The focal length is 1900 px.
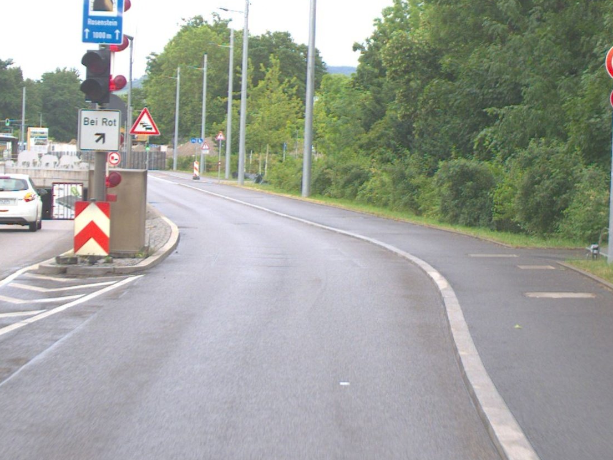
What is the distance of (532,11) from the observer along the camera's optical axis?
48.7 meters

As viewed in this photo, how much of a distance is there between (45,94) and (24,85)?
357 mm

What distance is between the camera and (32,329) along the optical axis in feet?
56.6

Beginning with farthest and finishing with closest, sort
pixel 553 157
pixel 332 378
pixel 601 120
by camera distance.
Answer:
1. pixel 553 157
2. pixel 601 120
3. pixel 332 378

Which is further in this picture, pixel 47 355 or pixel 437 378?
pixel 47 355

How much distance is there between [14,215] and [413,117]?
116ft

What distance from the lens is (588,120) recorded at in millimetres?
44805

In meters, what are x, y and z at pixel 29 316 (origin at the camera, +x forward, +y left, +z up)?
(18.59, 2.72, -0.85)

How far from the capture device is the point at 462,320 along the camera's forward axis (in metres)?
18.7

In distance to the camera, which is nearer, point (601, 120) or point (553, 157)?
point (601, 120)

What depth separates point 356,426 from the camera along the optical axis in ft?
37.0

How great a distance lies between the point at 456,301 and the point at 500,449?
431 inches

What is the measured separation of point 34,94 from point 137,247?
3647 mm

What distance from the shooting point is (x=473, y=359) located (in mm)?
14935

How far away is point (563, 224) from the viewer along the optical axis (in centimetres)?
3972

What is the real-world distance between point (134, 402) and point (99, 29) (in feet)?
50.7

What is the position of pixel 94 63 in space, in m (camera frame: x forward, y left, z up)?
(26.96, 3.02, 2.36)

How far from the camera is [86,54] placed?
26.9 metres

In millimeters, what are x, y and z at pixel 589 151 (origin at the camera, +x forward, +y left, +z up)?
(45140, -6685, 1854)

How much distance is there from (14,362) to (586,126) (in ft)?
100

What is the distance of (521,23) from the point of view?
159 ft

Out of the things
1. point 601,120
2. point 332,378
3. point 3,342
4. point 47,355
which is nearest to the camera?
point 332,378

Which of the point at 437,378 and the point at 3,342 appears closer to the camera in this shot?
the point at 437,378
